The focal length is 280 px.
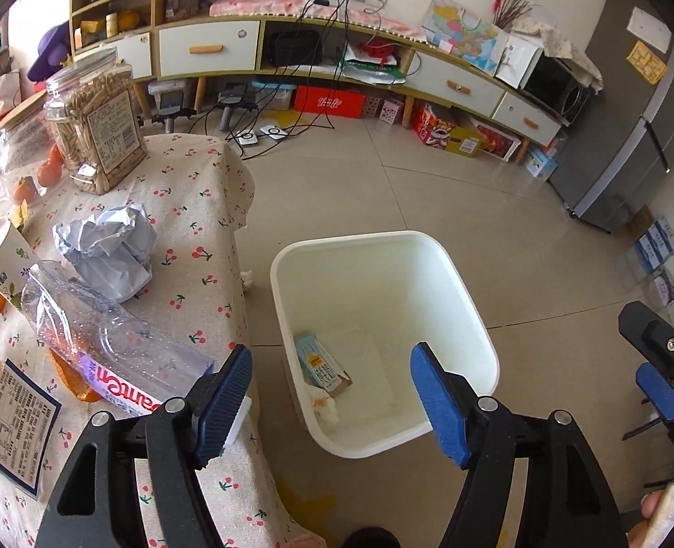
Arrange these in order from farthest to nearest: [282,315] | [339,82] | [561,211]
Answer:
[561,211], [339,82], [282,315]

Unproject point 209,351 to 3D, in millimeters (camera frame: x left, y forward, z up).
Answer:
(88, 175, -53)

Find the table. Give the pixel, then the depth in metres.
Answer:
(192,205), 0.241 metres

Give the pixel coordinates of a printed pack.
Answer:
(17, 419)

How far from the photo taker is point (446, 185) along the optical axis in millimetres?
924

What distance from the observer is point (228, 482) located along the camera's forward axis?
0.425ft

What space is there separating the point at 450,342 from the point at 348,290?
0.160 meters

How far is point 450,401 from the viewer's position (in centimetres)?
7.5

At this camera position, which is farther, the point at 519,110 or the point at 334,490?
the point at 519,110

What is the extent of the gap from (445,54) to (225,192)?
106.1cm

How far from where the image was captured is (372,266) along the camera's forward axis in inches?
14.42

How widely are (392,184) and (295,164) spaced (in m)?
0.307

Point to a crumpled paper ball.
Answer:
[105,251]

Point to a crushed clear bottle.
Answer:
[110, 342]

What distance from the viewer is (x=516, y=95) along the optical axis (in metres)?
0.890

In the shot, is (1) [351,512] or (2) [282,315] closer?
(2) [282,315]

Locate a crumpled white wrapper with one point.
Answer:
[326,403]

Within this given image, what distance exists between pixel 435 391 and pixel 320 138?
97.5cm

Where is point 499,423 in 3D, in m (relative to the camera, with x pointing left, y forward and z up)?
(-0.046, 0.062, -0.042)

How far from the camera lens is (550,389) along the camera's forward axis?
559 millimetres

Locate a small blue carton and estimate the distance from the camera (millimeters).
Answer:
[321,367], 464 millimeters

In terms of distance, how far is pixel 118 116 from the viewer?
0.187 m

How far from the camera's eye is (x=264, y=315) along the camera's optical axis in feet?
1.728
